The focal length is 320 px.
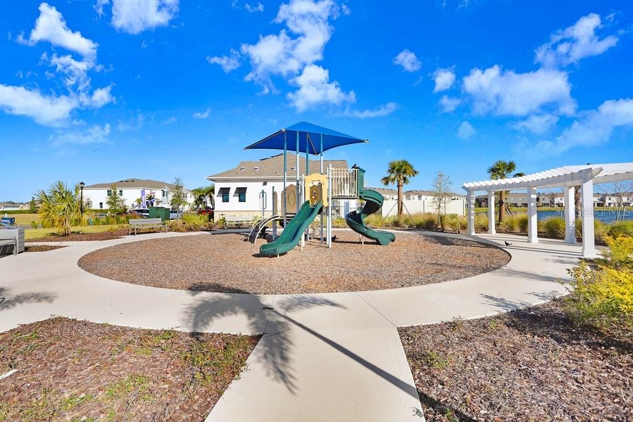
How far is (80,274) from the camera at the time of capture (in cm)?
728

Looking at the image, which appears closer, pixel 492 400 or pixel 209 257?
pixel 492 400

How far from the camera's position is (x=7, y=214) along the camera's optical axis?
154 ft

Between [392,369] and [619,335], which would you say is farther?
[619,335]

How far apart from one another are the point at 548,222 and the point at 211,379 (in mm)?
18186

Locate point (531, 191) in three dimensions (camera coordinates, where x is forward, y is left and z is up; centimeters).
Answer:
(1357, -923, 85)

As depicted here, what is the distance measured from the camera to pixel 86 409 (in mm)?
2479

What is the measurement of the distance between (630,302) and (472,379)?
7.24ft

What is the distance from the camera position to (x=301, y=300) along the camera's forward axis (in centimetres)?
522

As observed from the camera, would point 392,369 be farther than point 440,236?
No

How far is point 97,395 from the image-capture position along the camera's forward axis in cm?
266

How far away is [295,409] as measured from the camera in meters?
2.44

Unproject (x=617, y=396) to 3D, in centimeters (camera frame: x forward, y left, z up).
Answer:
(260, -248, -153)

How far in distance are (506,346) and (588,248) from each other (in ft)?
29.7

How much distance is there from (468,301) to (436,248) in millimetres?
7028

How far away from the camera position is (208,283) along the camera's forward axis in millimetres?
6504

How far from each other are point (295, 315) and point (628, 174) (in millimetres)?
13288

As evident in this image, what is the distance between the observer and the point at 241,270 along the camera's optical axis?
788cm

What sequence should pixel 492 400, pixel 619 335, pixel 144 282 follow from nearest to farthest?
pixel 492 400 < pixel 619 335 < pixel 144 282

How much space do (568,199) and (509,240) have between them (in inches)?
108

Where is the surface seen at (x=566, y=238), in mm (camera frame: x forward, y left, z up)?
(13094, -10336, -1124)

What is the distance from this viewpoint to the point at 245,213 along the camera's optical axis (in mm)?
27797

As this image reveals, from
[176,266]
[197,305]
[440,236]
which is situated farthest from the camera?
[440,236]
